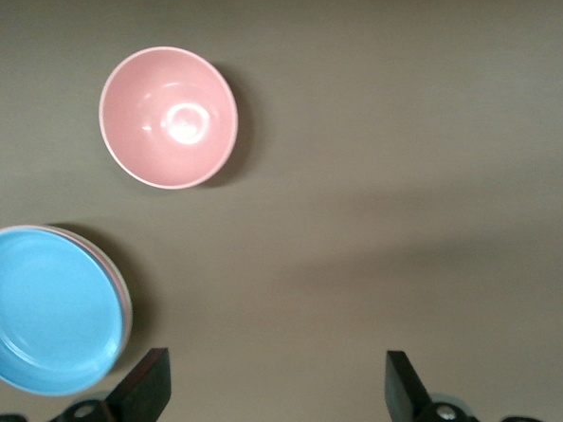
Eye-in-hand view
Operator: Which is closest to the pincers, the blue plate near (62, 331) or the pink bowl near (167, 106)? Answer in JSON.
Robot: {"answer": "pink bowl"}
